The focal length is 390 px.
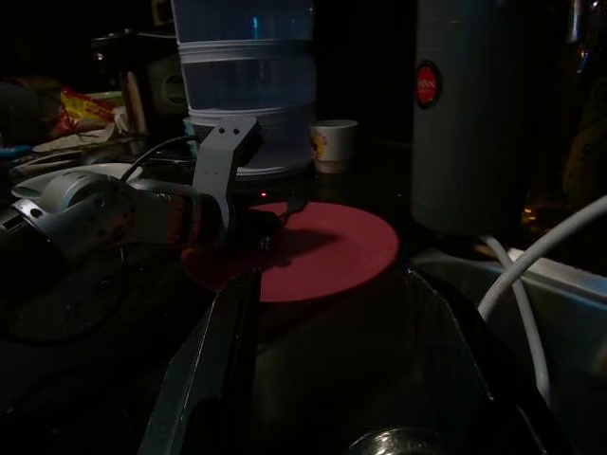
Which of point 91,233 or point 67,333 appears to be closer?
point 91,233

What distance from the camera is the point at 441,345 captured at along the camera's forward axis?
86 mm

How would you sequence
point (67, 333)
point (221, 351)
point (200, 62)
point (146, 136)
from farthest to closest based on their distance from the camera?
point (146, 136), point (200, 62), point (67, 333), point (221, 351)

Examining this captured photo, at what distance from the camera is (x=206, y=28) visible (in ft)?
2.085

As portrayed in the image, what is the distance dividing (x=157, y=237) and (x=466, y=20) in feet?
1.060

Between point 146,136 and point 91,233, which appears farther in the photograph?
point 146,136

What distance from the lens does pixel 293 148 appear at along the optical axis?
26.38 inches

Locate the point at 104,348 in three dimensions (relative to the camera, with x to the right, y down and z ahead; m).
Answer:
(-0.152, 0.096, 0.293)

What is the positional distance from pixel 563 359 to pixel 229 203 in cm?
36.3

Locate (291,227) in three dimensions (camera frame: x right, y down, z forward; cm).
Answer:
(-1.4, 0.5, 44.7)

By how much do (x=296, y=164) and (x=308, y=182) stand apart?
0.186 feet

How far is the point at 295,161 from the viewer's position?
672 millimetres

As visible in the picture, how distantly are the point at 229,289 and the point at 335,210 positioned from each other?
0.374 meters

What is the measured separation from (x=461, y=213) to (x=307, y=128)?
345 mm

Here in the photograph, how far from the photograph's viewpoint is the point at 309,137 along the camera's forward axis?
0.669 m

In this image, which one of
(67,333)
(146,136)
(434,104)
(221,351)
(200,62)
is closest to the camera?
(221,351)

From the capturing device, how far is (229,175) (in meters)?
0.357

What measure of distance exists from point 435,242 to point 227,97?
0.407 metres

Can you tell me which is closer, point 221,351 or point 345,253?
point 221,351

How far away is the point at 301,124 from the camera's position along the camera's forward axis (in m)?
0.660

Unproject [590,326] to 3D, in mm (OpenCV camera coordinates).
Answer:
(270, 98, 361)

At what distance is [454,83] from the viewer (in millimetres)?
359

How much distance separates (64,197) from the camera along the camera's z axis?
10.09 inches
